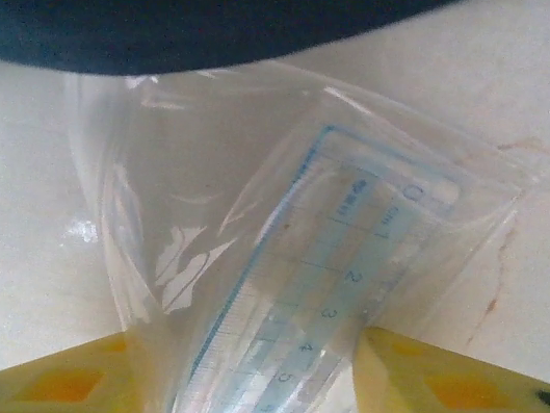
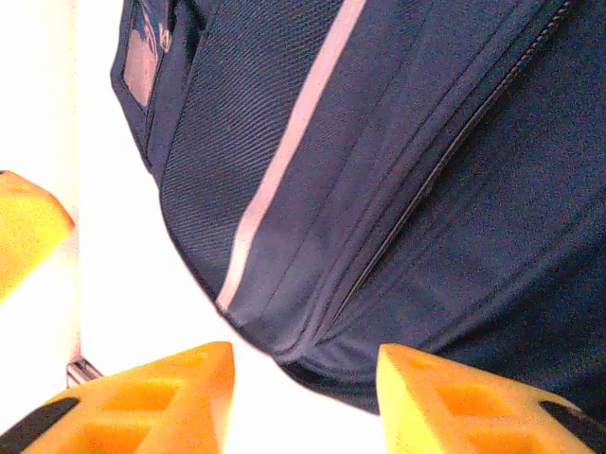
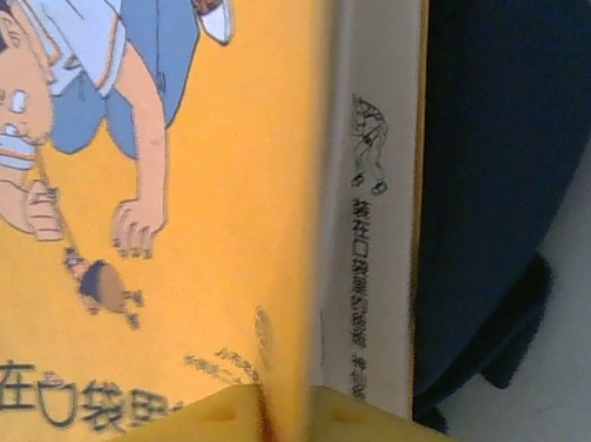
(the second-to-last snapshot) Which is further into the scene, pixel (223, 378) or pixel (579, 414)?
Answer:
pixel (223, 378)
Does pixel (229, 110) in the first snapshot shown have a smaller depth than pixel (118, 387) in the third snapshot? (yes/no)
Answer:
yes
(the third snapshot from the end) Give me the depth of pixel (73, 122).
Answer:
3 inches
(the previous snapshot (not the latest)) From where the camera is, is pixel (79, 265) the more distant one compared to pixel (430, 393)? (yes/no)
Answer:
yes
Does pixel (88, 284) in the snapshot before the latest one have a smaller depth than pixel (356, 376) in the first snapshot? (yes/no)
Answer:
no
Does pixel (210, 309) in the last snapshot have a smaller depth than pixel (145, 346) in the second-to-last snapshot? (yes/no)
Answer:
yes
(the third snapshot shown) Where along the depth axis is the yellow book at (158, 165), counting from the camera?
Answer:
4 inches
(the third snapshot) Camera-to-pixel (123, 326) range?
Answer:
5 inches
